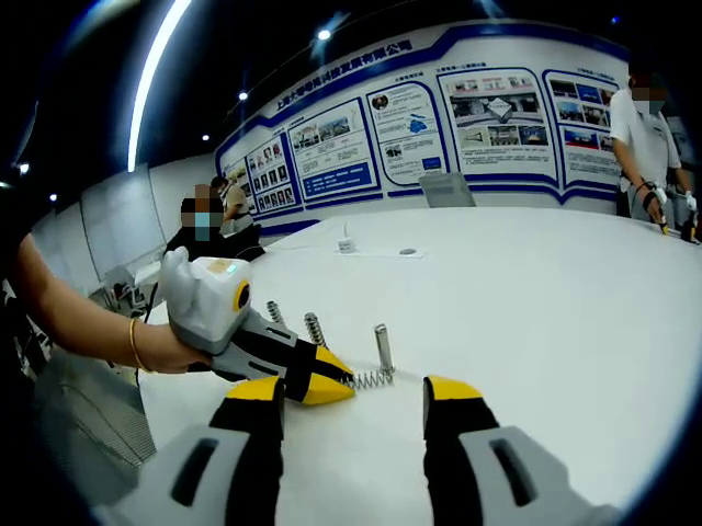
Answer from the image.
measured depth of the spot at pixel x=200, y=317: 0.140 m
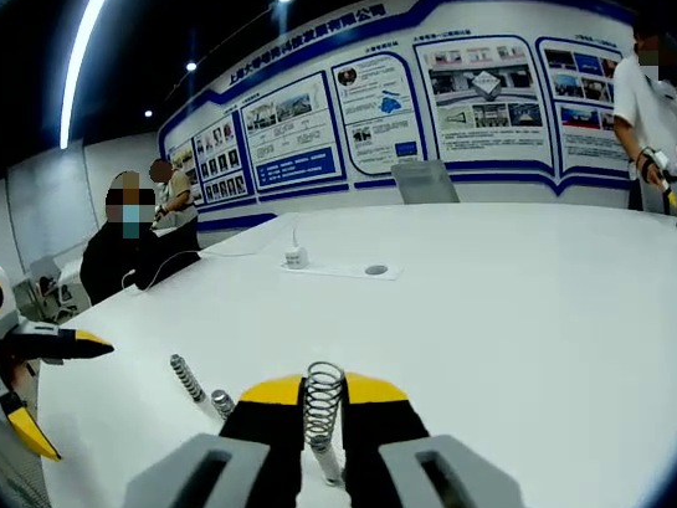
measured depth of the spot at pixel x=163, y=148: 3.732 m
